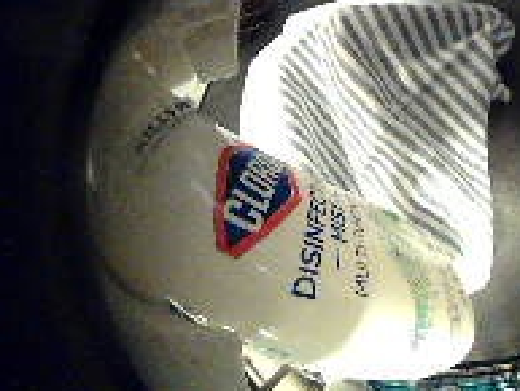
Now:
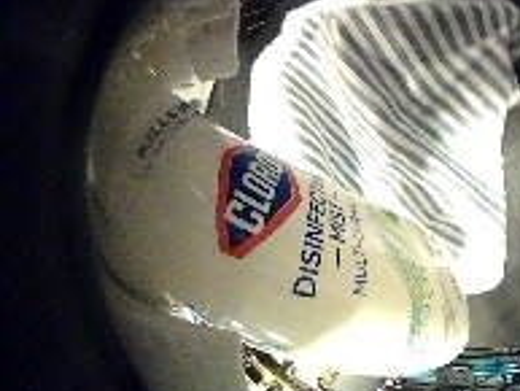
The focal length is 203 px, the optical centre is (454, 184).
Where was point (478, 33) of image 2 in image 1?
[464, 31]
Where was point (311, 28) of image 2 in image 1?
[309, 28]
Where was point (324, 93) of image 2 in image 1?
[319, 90]
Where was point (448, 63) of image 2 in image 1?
[435, 58]
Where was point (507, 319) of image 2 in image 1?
[496, 329]
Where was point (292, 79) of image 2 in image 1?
[285, 73]
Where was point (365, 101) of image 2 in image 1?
[354, 85]
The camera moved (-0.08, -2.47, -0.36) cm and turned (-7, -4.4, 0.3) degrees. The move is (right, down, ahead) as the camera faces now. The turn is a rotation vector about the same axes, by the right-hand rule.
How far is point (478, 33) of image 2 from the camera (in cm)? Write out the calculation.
Match in image 1: (464, 31)
Lens distortion: too large to triangulate
Depth by eye ≈ 11.8 cm
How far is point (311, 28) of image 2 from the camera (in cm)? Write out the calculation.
Match in image 1: (309, 28)
Lens distortion: too large to triangulate
Depth by eye ≈ 13.3 cm
